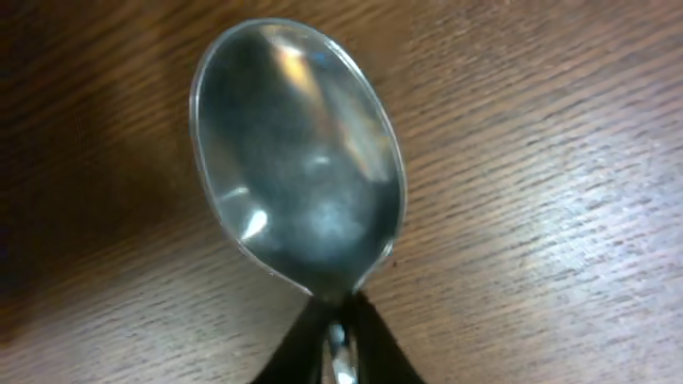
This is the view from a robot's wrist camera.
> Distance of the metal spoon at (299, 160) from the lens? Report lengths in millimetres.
~84 millimetres
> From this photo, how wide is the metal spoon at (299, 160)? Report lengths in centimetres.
~4.9 centimetres
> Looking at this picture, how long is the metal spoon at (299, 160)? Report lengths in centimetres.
~7.0 centimetres
